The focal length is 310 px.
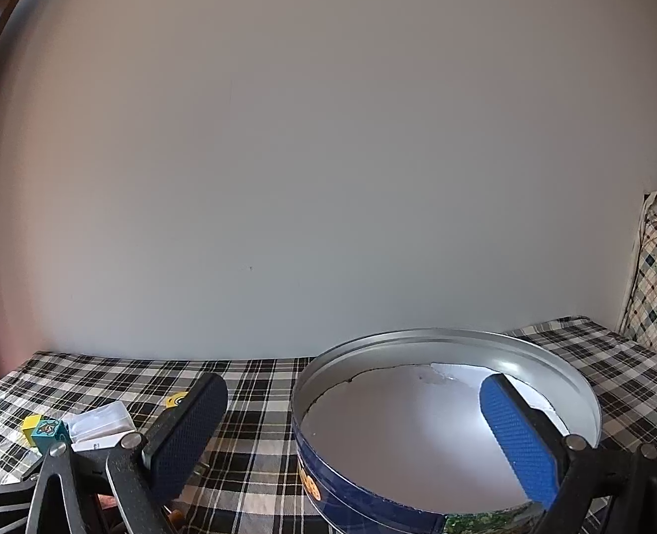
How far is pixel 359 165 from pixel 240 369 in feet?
1.074

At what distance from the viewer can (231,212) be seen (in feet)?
1.331

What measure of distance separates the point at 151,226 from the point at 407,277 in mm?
387

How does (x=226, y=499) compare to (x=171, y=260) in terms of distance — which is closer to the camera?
(x=226, y=499)

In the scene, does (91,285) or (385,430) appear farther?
(91,285)

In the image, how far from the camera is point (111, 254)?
40.3 cm

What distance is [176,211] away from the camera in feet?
1.314

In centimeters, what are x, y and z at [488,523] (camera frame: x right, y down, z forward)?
(7.6, 12.5, 9.4)

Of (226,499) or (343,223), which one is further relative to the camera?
(343,223)

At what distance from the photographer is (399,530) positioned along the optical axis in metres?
0.114

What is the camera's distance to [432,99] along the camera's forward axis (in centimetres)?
38.6

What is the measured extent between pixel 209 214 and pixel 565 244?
604 mm

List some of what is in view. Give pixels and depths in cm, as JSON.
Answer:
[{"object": "blue cookie tin", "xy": [448, 422], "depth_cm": 25.3}]

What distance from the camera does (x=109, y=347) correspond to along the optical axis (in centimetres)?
42.0

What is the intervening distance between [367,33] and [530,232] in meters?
0.416

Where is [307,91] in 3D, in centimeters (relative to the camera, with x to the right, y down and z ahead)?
(-3.3, -24.8, 37.9)

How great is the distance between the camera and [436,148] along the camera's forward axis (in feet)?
1.319

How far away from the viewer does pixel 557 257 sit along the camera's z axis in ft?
1.458
